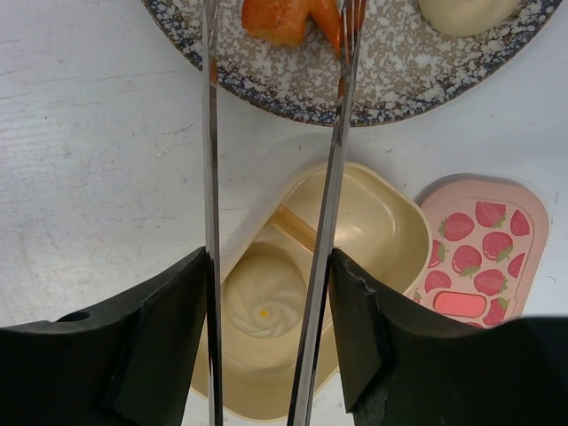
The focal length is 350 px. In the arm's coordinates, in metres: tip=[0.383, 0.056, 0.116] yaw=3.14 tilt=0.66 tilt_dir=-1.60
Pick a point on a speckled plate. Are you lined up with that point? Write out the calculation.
Speckled plate: pixel (414, 68)
Where the gripper would land if lowered straight down: (272, 221)
Offset right in the image ≈ 0.089 m
Offset up in the image ≈ 0.093 m
Image right, in the arm's axes = (cos(yaw), sin(yaw)) = (cos(3.14), sin(3.14)) = (-1.000, 0.002)
Image up, in the arm's axes = (-sin(yaw), cos(yaw)) = (-0.002, -1.000)
Move = offset right * image right + offset up * image up = 0.089 * (-1.000, 0.002) + 0.093 * (-0.002, -1.000) = (-0.089, -0.093) m
Target = tip + move = (0.383, 0.056) + (-0.089, -0.093) = (0.294, -0.037) m
Length of the move = sqrt((-0.089)^2 + (-0.093)^2) = 0.129 m
Lined up (within 0.02 m)? 0.129 >= 0.02, so no
